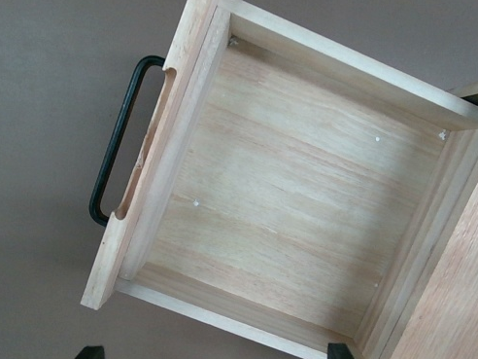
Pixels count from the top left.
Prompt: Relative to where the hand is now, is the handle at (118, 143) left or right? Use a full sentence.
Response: In this image, the handle at (118, 143) sits on the gripper's left.

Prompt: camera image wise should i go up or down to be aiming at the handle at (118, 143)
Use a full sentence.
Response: To line up on the handle at (118, 143), the camera view shows the gripper should go up.

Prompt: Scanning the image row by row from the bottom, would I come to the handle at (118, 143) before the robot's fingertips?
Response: No.

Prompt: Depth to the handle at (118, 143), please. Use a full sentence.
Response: The handle at (118, 143) sits 36.9 cm from the camera.

